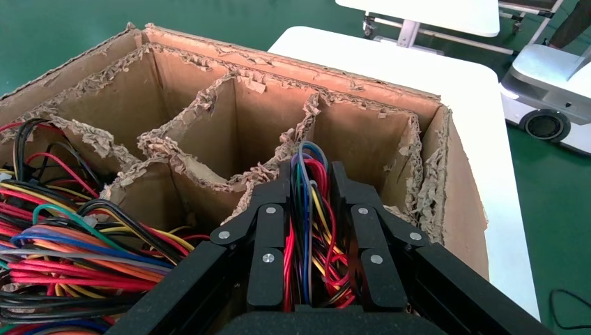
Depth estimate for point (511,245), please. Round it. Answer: 46 cm.
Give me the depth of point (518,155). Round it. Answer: 151 cm.
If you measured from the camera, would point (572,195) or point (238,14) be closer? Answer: Point (572,195).
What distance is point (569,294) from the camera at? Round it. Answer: 104 cm.
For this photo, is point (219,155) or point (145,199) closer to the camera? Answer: Point (145,199).
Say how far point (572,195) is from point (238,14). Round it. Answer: 247 cm.
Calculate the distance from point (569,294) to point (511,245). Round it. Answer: 91 cm.
